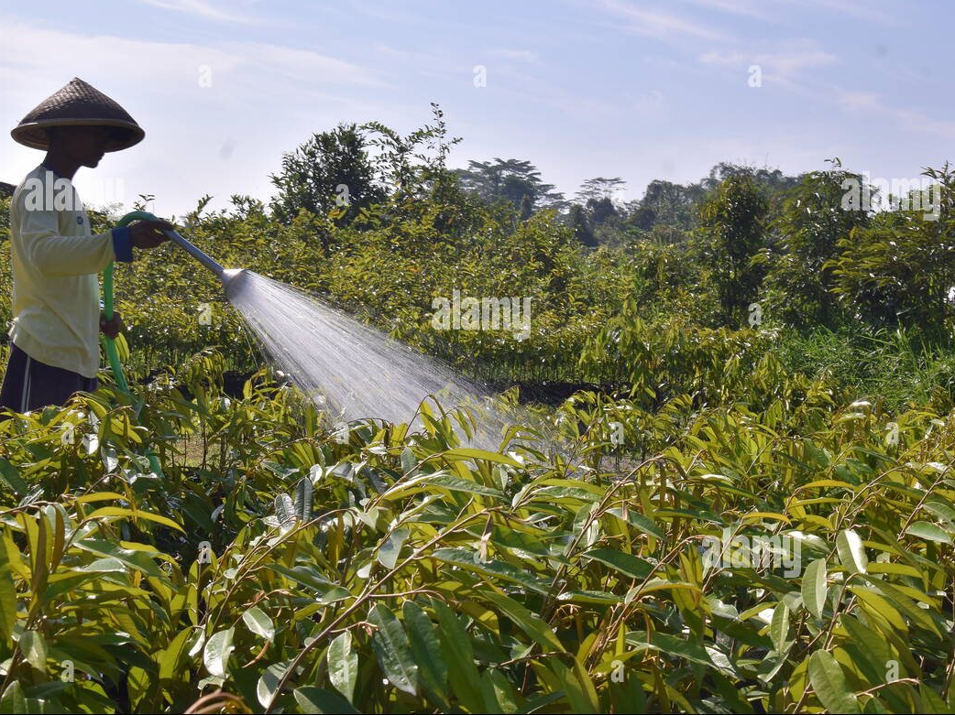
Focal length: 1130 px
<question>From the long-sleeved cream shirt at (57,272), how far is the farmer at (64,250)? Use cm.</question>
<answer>~10 cm</answer>
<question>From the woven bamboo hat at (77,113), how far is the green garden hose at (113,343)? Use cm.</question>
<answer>~77 cm</answer>
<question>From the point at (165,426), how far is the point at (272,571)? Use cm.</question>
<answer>~86 cm</answer>
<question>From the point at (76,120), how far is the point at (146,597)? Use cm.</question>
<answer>~216 cm</answer>
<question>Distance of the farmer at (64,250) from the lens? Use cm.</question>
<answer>~354 cm</answer>
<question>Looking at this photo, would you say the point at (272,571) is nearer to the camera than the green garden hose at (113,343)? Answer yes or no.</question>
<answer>Yes</answer>
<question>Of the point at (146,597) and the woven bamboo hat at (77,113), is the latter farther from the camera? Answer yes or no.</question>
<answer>Yes</answer>
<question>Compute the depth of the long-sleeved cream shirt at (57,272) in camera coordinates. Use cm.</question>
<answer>~359 cm</answer>
